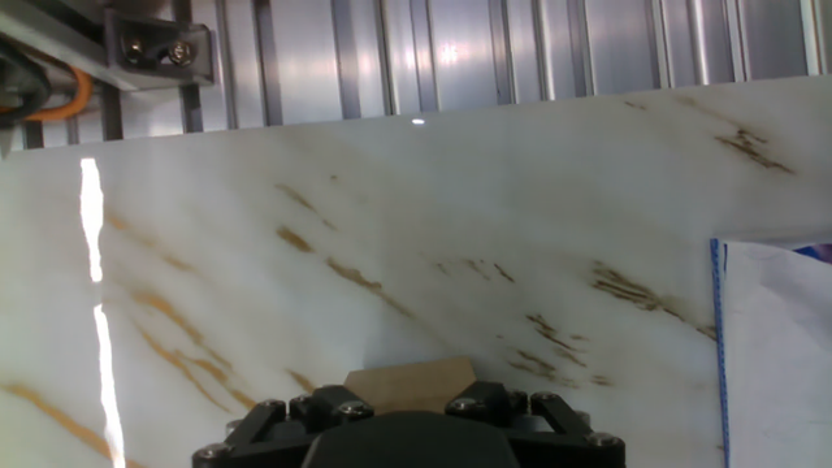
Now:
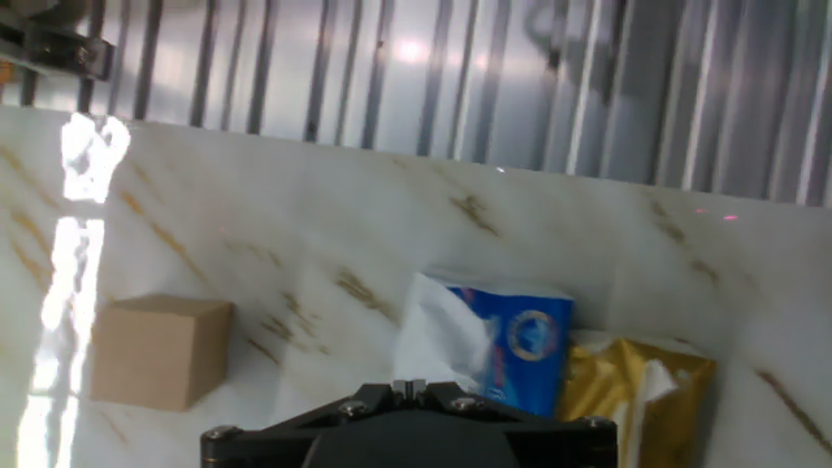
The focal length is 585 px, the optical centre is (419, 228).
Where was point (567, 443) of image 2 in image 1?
on the gripper
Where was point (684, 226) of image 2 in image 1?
out of view
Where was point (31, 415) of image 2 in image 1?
out of view
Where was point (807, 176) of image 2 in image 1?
out of view
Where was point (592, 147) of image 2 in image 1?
out of view
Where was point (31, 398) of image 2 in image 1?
out of view
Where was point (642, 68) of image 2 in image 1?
out of view
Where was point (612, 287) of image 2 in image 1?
out of view
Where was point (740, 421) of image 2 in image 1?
out of view
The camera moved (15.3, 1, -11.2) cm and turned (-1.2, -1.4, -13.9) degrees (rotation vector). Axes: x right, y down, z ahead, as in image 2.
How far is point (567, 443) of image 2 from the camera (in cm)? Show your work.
In image 1: it moves with the camera, so can't triangulate
Estimated depth ≈ 11.9 cm
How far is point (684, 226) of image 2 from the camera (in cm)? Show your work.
In image 1: out of view, so can't triangulate
Estimated depth ≈ 40.2 cm
